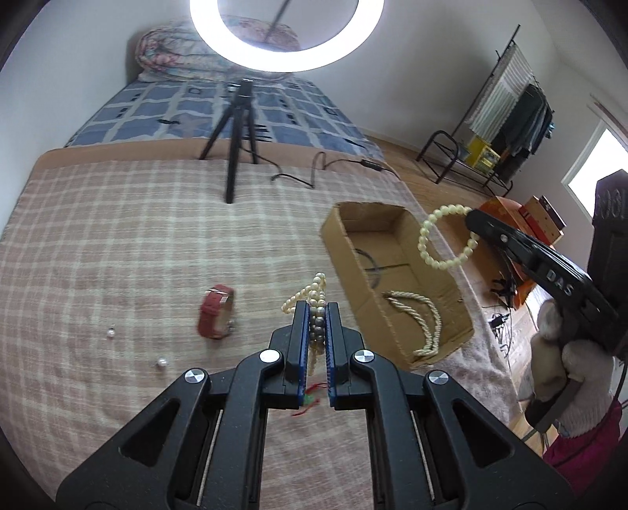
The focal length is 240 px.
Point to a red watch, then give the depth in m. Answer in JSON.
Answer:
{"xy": [215, 316], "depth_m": 0.210}

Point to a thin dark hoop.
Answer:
(369,266)

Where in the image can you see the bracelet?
(428, 247)

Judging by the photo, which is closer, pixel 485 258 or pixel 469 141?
pixel 485 258

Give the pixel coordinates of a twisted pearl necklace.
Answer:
(422,314)

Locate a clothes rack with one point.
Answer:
(506, 117)

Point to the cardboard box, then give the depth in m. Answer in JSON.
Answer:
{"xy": [341, 245], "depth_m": 0.330}

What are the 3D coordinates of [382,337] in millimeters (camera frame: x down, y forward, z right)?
(106, 264, 80)

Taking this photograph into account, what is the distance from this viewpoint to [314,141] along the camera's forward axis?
661mm

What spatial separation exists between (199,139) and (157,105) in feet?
1.079

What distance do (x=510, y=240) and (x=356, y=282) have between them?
0.203 meters

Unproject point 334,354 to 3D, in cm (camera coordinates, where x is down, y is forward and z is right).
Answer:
(3.6, 7.6, 0.7)

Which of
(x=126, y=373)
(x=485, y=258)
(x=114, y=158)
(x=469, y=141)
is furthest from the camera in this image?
(x=469, y=141)

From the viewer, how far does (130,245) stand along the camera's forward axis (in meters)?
0.261

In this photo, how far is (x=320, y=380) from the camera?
25.0 cm

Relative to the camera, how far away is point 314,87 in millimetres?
1207

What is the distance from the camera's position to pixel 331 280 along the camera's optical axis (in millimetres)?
347

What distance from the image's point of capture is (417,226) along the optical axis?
412 mm

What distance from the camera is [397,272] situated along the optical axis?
39.9 centimetres

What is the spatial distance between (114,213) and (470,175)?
3.037 m

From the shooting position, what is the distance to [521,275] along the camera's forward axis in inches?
45.69

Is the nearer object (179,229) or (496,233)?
(496,233)

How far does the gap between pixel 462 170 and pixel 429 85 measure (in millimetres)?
1069
